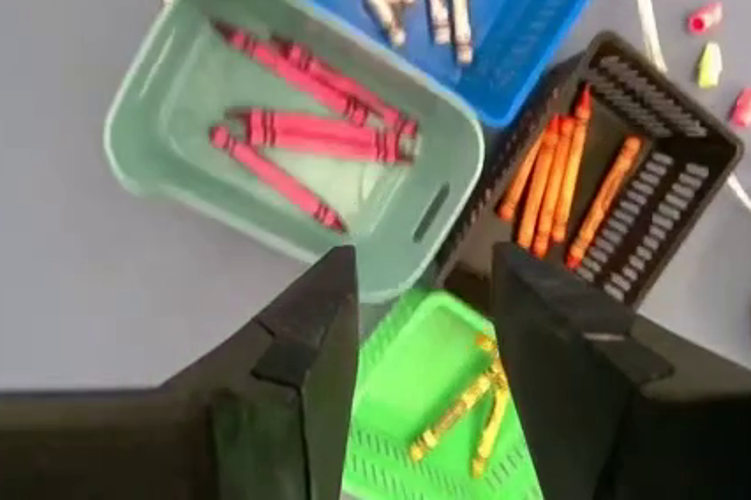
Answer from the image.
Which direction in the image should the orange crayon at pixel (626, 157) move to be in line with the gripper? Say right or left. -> Left.
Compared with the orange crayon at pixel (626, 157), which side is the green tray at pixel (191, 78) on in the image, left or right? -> Left.
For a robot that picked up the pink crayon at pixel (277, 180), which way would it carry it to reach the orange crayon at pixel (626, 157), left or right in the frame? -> Right.
